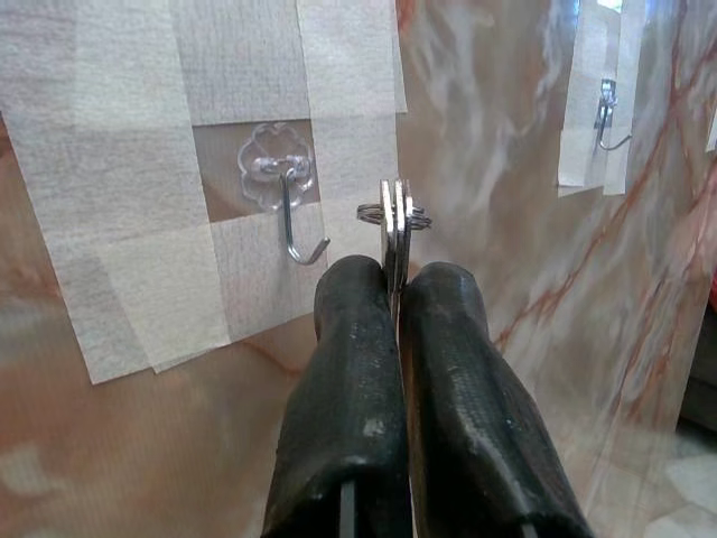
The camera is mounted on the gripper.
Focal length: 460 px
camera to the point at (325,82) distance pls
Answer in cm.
I'd estimate 13.7 cm.
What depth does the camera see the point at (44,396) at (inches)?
Maybe 4.3 in.
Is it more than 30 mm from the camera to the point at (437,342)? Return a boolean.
true
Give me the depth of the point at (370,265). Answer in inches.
3.8 in.
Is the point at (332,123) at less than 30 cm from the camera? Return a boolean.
true
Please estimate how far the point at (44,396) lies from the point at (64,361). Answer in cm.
Somewhere around 0.9 cm.
